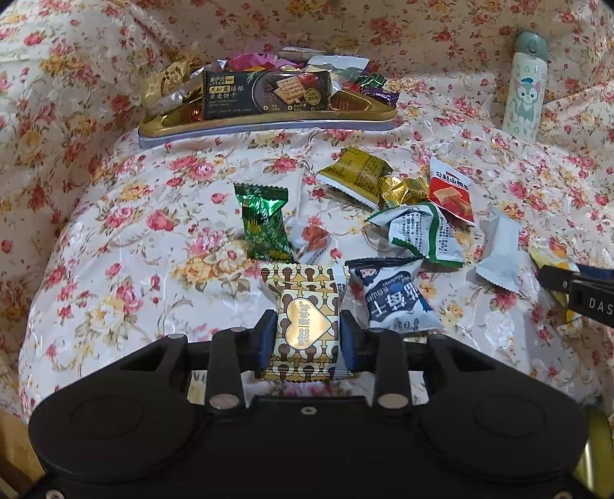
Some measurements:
Someone named the side of the red packet @ [449, 192] that the heart is on and got it right. Which side did they name, right or left?
A. left
B. right
A
The arm must reach the green packet @ [263, 223], starting from the blue-and-white packet @ [395, 299]; which direction across the image is that, left or right?
A. left
B. right
A
If this shot were displayed unmirrored, unlike a selfie preview, is the red packet @ [449, 192] on the right or left of the heart?
A. left
B. right
B
Splitting the image down the middle and listing items per half, on which half's list, right or left, does the long white bar not appear?
A. right
B. left
B
If the camera were pointing due north, would the green packet @ [263, 223] be west or east of the blue-and-white packet @ [395, 299]?
A. west
B. east
A
Going by the picture, should the long white bar be shifted left or right to make it more off-centre?
A. left
B. right
B
